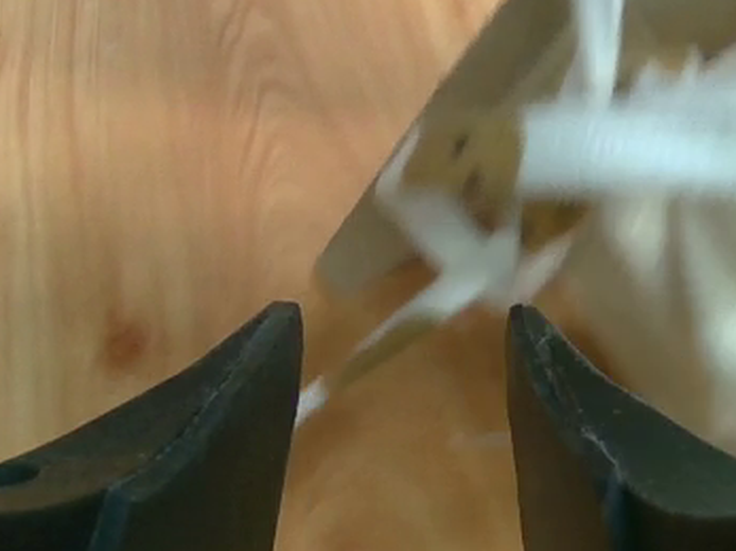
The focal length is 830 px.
the spot at column 51, row 465 depth: 81 millimetres
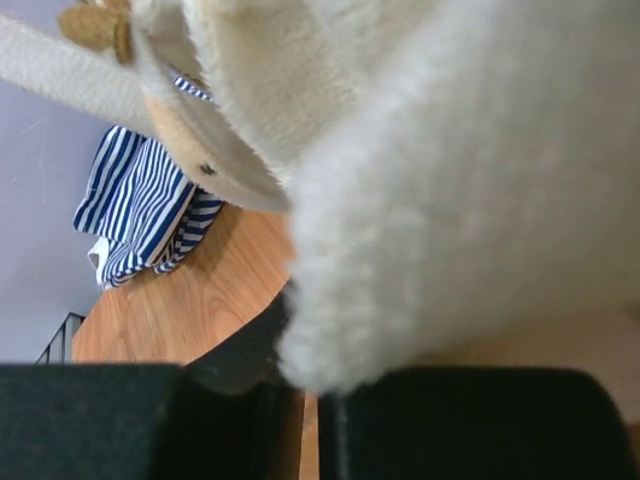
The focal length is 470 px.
the spot at column 422, row 448 depth: 30 millimetres
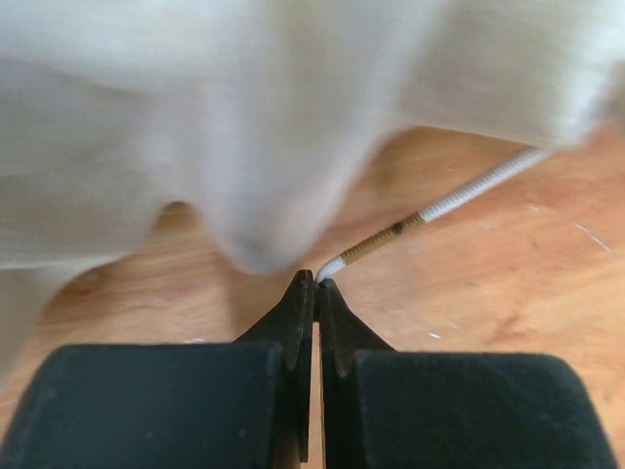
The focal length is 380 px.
the spot at column 134, row 285 depth: 160 millimetres
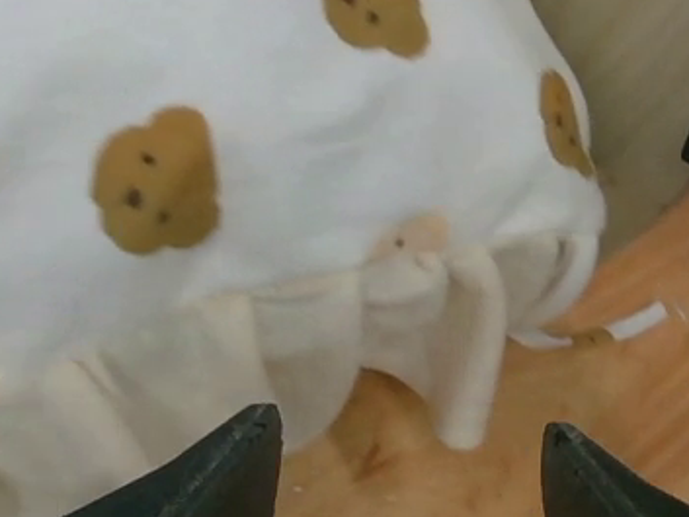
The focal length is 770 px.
the spot at column 654, row 377 depth: 412 millimetres
